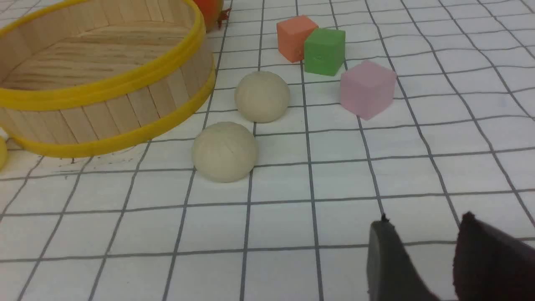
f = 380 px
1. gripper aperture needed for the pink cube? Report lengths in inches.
approximately 2.0 in
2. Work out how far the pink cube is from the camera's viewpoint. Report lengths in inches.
approximately 12.6 in
